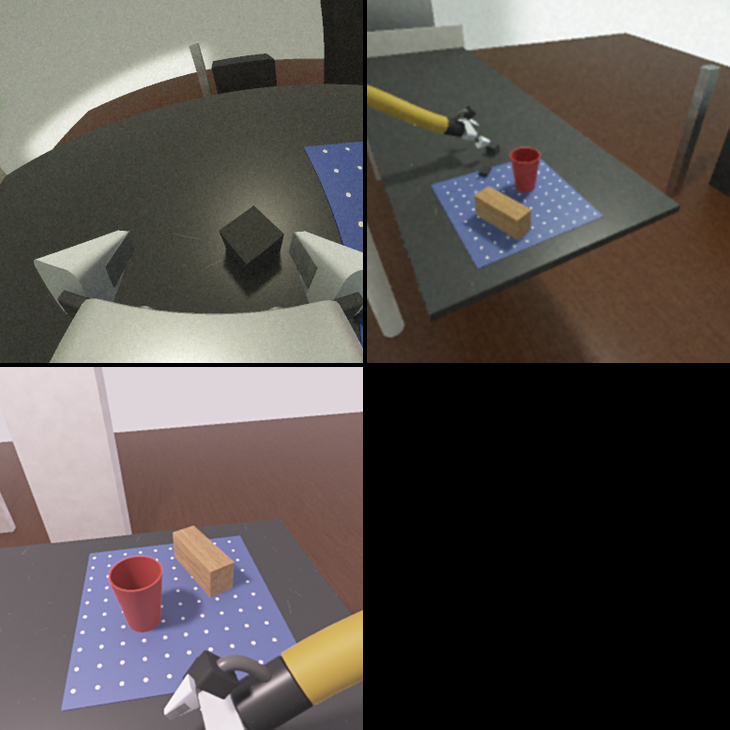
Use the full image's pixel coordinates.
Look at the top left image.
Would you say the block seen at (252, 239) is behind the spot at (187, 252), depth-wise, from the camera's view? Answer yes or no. no
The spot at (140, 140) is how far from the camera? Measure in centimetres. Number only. 36
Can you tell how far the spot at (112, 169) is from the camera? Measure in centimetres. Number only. 32
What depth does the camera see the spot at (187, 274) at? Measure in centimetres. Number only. 15
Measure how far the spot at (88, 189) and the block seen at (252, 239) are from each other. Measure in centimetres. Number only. 28
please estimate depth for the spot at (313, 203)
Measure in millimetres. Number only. 152
